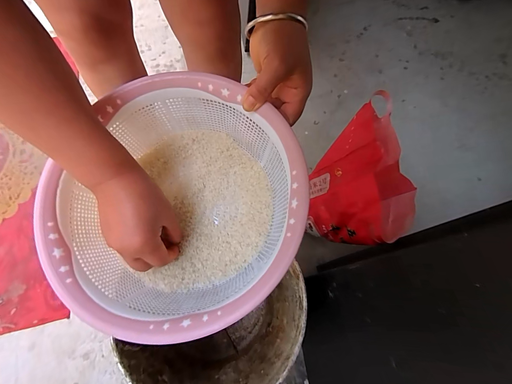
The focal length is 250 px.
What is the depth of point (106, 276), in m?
0.24
